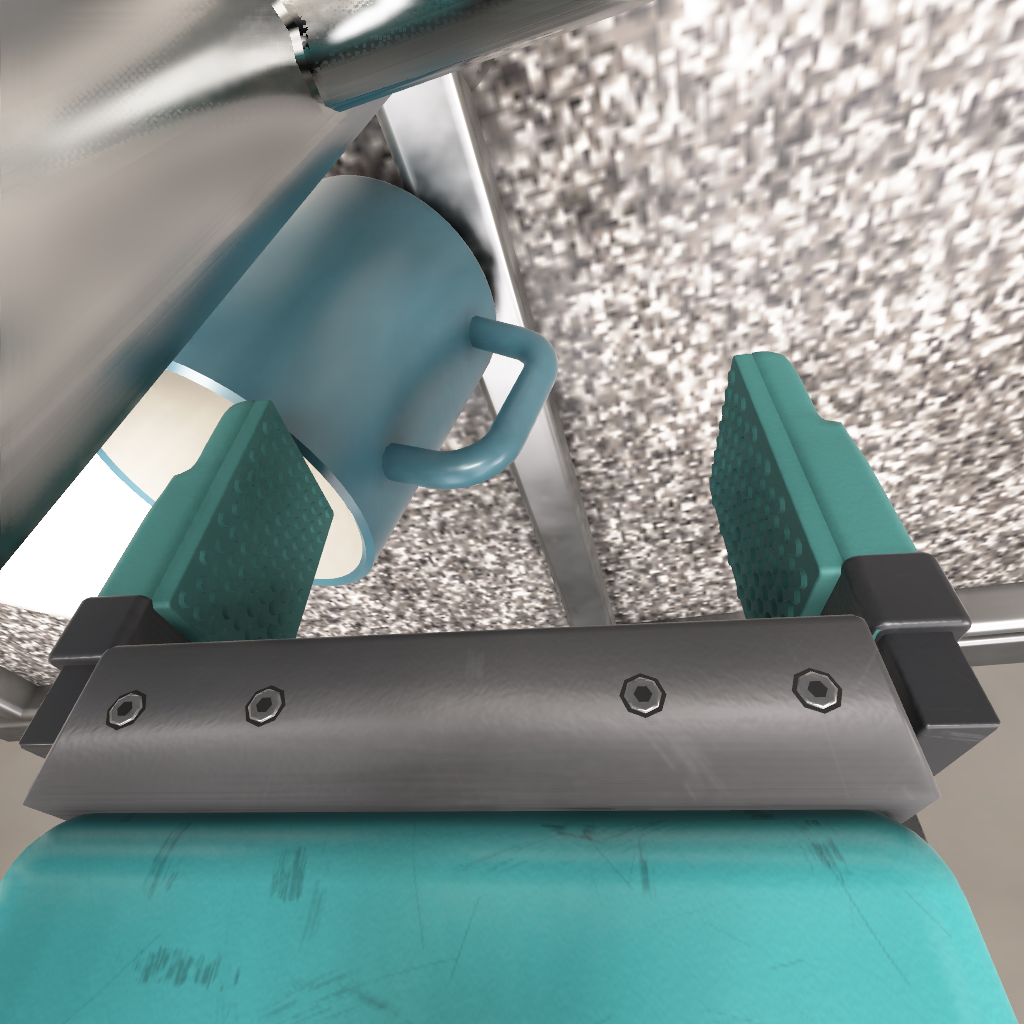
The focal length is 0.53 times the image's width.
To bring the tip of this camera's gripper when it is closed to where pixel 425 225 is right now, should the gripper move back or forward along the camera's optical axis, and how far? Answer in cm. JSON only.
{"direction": "forward", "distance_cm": 6.0}

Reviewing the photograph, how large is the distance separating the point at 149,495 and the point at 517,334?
0.454 ft

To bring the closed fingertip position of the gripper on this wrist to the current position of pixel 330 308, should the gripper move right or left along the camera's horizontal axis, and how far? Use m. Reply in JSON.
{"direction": "left", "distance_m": 0.048}

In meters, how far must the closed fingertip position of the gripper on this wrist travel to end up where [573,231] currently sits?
0.14

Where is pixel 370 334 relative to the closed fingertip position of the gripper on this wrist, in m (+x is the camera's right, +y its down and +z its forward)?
(-0.038, -0.035, 0.031)

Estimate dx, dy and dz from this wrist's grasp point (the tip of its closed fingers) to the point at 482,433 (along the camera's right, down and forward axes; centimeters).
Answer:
(-1.4, -2.6, 17.2)

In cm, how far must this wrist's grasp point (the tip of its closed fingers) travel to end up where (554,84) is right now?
14.3

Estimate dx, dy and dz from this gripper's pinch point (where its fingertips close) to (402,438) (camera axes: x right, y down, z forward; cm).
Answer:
(-3.1, -0.7, 3.8)

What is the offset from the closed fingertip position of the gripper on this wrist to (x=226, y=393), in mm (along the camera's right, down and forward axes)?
(-65, -12, 2)

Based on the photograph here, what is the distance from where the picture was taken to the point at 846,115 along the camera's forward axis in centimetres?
19.4

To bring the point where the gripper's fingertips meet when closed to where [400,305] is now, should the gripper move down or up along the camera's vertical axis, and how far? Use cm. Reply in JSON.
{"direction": "up", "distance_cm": 4.7}

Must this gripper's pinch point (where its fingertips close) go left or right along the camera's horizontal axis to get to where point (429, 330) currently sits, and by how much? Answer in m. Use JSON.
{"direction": "left", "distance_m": 0.024}

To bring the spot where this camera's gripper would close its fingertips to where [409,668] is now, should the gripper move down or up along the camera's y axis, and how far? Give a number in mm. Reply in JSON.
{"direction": "down", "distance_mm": 34}

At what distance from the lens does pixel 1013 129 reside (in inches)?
7.66

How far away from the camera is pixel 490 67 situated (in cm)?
18.9

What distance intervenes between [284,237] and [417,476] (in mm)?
83

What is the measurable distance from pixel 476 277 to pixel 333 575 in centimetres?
11.7

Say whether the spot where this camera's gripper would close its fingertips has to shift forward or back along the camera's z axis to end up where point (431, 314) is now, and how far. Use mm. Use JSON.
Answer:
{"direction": "forward", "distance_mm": 51}

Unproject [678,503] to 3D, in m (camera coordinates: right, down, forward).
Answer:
(0.098, -0.005, 0.334)

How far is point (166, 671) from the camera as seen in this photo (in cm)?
7.1
